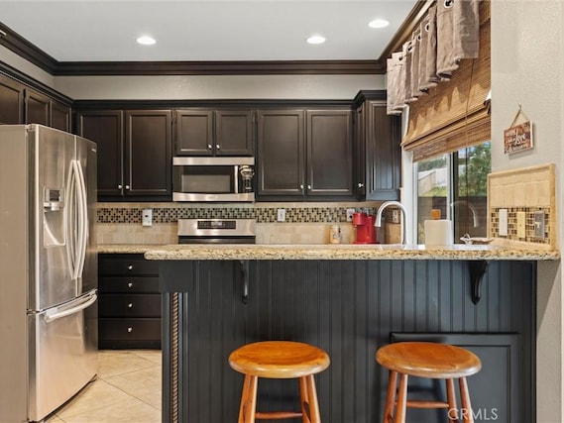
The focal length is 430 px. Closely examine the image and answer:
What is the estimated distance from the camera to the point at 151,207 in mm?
4412

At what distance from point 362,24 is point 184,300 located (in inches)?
101

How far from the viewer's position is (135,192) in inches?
161

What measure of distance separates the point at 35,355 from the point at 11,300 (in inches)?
13.9

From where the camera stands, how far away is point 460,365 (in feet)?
4.74

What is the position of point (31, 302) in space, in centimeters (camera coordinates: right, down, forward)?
(-148, 54, 251)

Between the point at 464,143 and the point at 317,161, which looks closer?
the point at 464,143

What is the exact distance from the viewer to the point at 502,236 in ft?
6.13

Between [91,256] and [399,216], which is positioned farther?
[399,216]

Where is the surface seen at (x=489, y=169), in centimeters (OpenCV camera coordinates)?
(123, -25, 260)

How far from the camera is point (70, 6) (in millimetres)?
2957

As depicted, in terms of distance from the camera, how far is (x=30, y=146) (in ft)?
8.19

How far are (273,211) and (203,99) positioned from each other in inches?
51.1

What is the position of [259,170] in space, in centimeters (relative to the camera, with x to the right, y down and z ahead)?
(-22, -39, 411)

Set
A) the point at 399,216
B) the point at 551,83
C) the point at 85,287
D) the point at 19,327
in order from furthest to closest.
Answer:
the point at 399,216 → the point at 85,287 → the point at 19,327 → the point at 551,83

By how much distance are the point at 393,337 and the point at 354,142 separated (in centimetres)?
262

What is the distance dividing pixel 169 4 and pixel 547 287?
2.78 meters

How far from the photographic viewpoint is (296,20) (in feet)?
10.5

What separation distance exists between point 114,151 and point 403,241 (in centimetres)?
294

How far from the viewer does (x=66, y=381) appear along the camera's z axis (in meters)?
2.82

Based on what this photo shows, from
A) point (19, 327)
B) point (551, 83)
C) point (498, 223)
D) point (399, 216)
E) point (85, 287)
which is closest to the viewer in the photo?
point (551, 83)

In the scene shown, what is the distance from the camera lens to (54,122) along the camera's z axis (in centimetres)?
372

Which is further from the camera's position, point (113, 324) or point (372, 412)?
point (113, 324)
